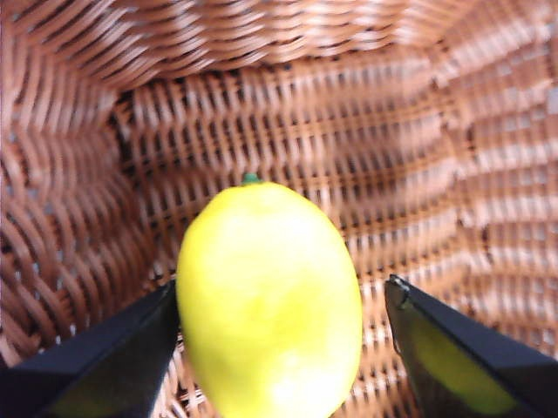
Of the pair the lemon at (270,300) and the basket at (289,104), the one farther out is the basket.
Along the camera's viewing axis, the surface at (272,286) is 107 mm out.
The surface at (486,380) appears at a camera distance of 80 mm.
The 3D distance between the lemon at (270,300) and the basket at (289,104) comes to 89 mm.
